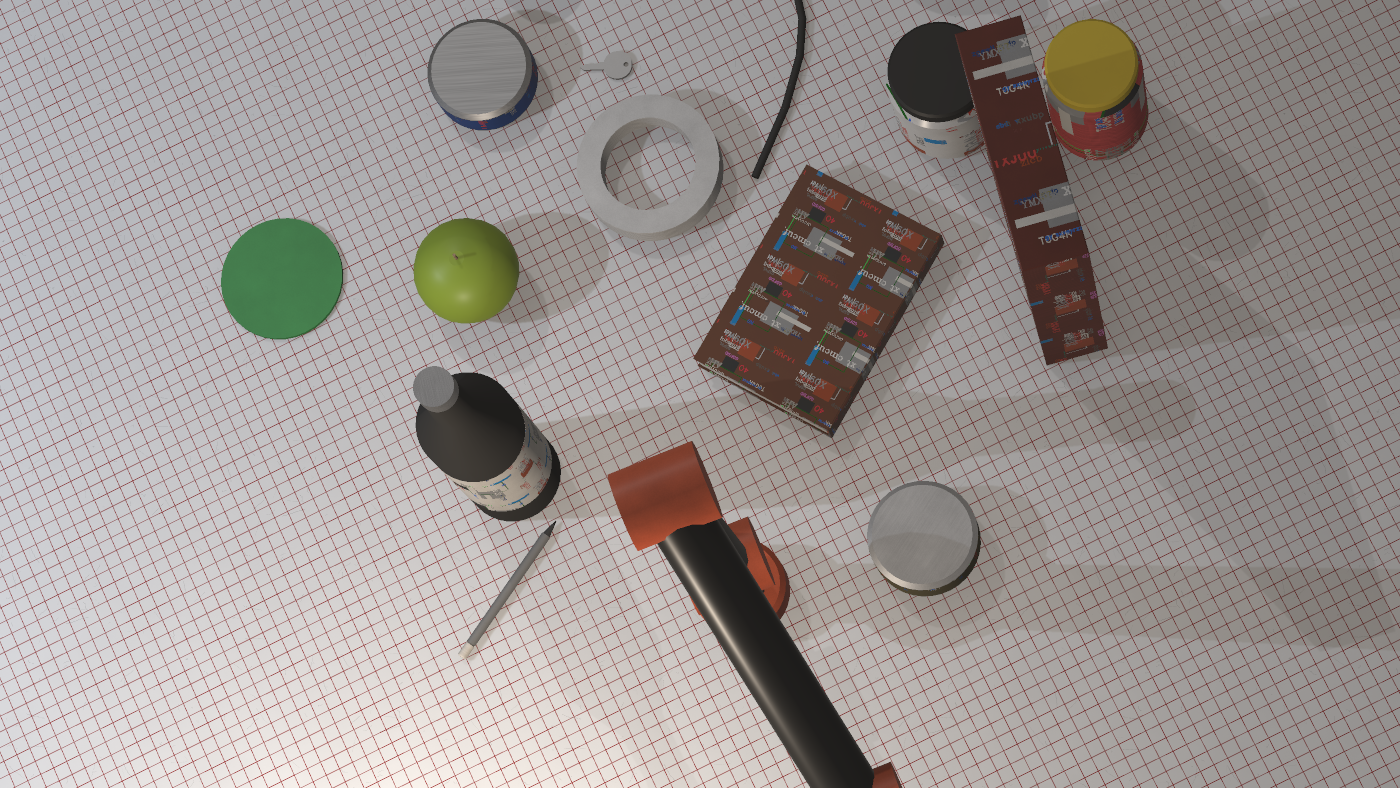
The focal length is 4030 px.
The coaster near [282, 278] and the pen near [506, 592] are 0.3 m apart.
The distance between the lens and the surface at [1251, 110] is 3.1 m.
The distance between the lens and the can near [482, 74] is 3.2 m.
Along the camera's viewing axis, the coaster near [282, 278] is 3.2 m out.
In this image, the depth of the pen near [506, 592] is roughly 3.1 m.
